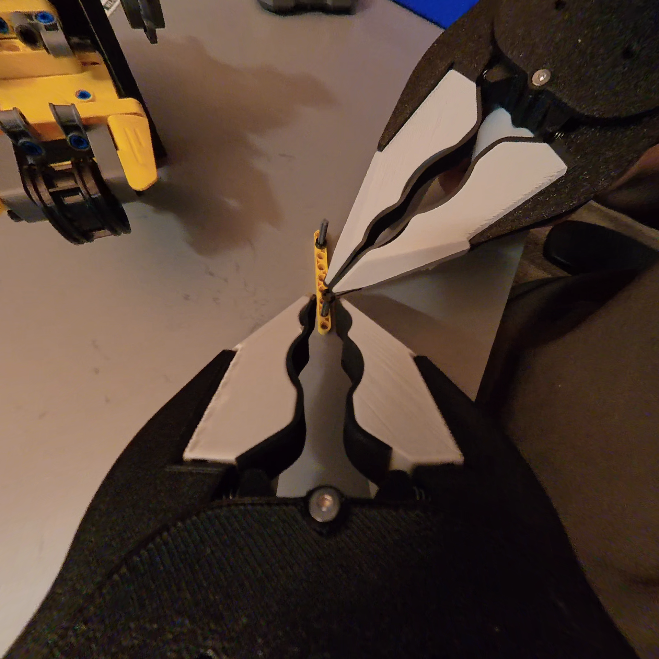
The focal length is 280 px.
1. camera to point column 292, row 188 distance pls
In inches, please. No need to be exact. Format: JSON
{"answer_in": 8}
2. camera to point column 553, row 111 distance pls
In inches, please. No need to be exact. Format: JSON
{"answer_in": 4}
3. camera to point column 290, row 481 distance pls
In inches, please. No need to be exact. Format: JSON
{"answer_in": 6}
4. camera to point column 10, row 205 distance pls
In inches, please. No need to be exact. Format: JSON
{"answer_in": 4}
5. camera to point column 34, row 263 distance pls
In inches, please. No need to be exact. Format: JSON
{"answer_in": 6}
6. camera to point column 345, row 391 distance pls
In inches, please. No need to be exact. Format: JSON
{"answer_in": 7}
